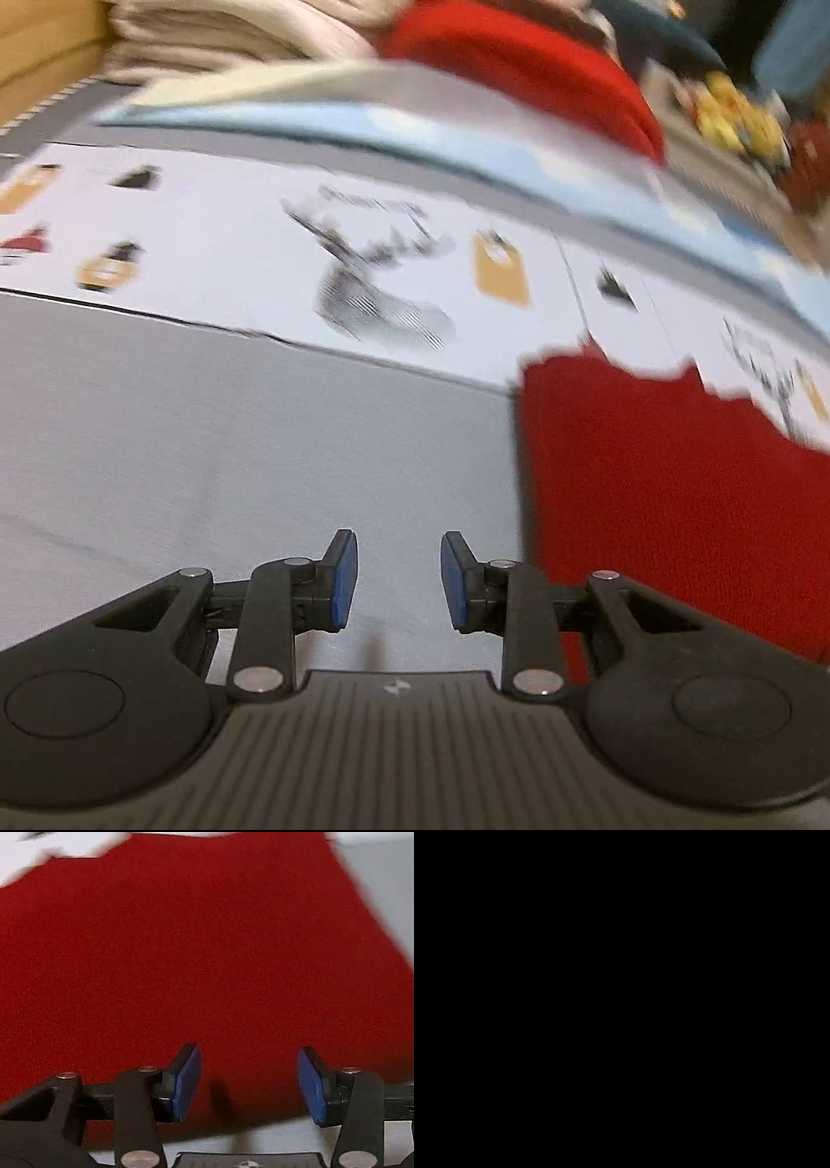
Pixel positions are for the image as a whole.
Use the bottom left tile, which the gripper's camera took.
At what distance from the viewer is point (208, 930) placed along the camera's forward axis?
0.28m

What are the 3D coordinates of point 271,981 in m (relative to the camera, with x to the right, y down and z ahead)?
(0.043, -0.012, 0.245)

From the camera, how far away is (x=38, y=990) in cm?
27.1

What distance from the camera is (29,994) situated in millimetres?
269

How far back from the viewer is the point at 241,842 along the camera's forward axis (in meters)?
0.34

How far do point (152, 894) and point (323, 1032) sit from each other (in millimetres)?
187

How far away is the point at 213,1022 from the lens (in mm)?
233

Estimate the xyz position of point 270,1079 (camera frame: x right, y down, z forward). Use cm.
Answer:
(3.5, 4.5, 20.5)

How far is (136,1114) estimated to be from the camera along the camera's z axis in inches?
3.06

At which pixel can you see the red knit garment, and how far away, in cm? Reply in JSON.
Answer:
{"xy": [154, 952], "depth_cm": 27.4}

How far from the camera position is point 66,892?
1.098ft

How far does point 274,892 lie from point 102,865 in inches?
7.16

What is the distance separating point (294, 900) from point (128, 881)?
0.15 meters

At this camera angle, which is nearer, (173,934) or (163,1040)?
(163,1040)

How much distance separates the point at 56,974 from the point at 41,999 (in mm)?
24

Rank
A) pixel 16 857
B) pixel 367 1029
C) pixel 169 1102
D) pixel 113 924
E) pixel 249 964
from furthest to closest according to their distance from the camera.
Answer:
pixel 16 857
pixel 113 924
pixel 249 964
pixel 367 1029
pixel 169 1102

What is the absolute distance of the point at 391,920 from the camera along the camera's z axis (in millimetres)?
271

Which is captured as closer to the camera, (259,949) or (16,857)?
(259,949)
